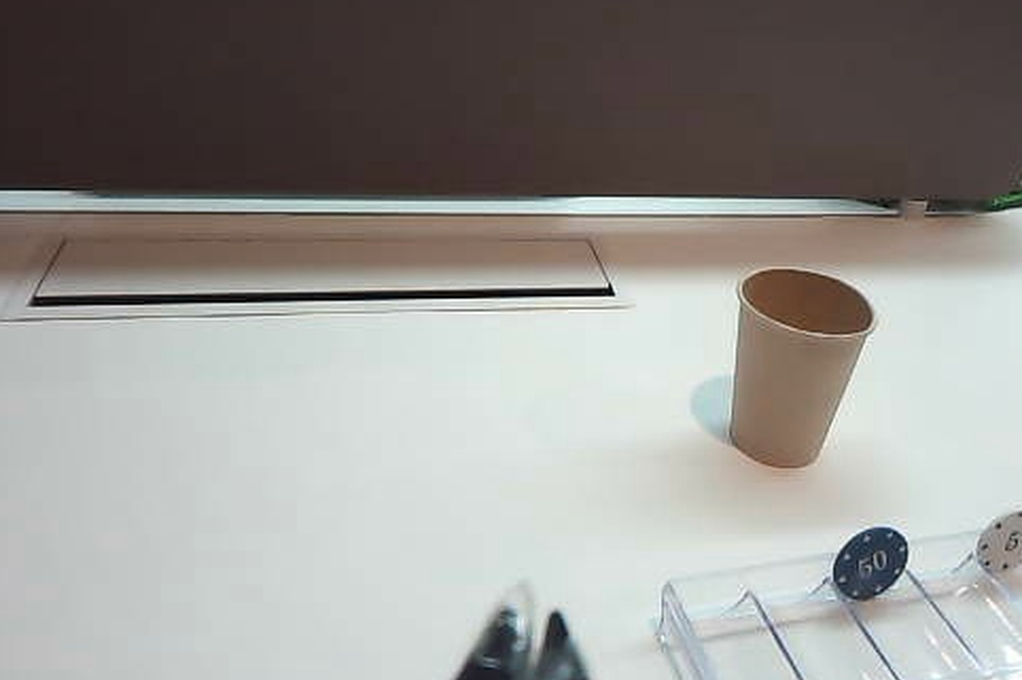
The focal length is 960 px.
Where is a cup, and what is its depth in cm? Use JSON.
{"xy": [798, 409], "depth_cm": 50.2}
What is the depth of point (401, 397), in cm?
54.4
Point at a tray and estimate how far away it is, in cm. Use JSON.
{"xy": [794, 670], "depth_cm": 40.2}
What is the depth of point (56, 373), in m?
0.527
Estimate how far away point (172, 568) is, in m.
0.415
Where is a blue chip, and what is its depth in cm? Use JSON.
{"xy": [872, 560], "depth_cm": 43.6}
